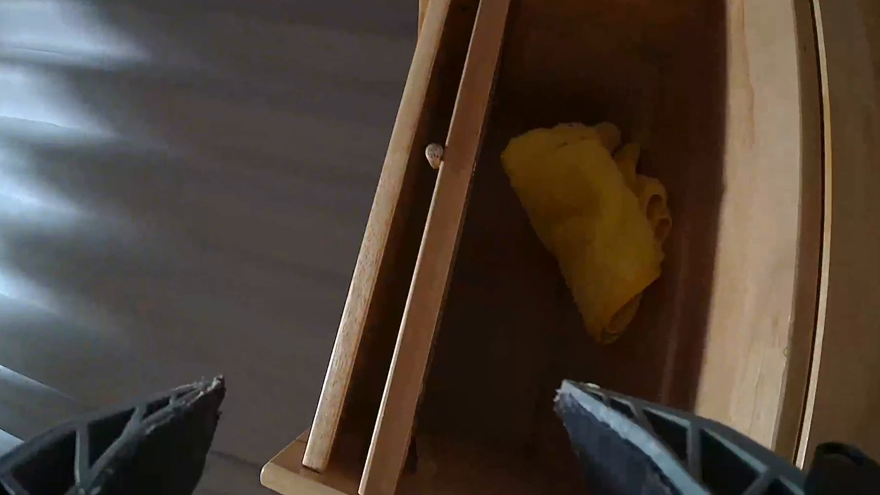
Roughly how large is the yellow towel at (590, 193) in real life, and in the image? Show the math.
Physical span ≈ 14.2 cm
Endpoints: (556, 127), (642, 291)
Span in pixels = √((642 - 556)² + (291 - 127)²) = 185 px
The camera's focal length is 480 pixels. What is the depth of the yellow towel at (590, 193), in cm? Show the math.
Distance = focal length × physical span / span in pixels = 480 × 14.2 / 185 = 36.8 cm
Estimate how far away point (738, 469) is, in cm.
6.9
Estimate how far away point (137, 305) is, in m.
1.134
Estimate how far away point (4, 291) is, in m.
1.185
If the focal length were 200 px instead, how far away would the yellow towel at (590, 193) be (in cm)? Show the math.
Distance = focal length × physical span / span in pixels = 200 × 14.2 / 185 = 15.4 cm
